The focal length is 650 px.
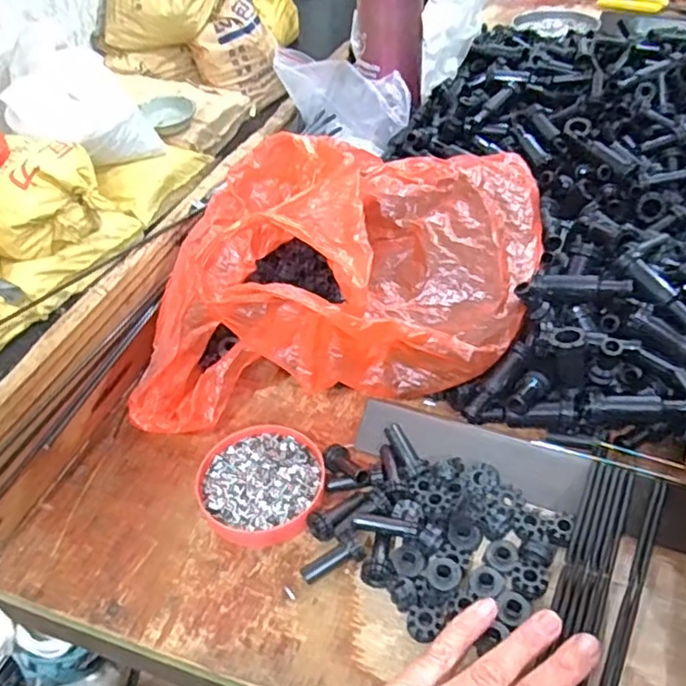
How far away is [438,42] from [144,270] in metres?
0.398

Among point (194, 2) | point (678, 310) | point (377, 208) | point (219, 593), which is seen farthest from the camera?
point (194, 2)

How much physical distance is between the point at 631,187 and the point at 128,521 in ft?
1.592

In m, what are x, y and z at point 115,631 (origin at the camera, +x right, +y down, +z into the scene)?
(-0.129, 0.164, 0.366)

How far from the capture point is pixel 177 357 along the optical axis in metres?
0.454

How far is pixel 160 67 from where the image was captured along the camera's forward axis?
2.536 m

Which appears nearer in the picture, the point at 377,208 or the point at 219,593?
the point at 219,593

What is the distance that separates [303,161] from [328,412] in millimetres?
191

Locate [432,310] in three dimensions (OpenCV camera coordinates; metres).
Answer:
(0.064, -0.023, 0.460)

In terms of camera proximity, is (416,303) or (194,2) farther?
(194,2)

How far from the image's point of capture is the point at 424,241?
478 mm

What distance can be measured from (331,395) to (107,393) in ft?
0.549

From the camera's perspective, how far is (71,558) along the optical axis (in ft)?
1.308

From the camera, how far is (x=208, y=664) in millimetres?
349

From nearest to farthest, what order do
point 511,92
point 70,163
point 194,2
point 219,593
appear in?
point 219,593 → point 511,92 → point 70,163 → point 194,2

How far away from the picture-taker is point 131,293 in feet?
1.566

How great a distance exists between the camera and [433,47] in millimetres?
665

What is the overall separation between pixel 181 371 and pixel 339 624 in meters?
0.203

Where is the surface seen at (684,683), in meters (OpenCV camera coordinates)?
(0.173, 0.172, 0.326)

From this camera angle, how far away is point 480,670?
0.309 meters

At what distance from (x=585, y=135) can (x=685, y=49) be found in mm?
140

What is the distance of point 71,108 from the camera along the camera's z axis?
186.1 cm

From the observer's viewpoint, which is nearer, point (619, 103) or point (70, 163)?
point (619, 103)
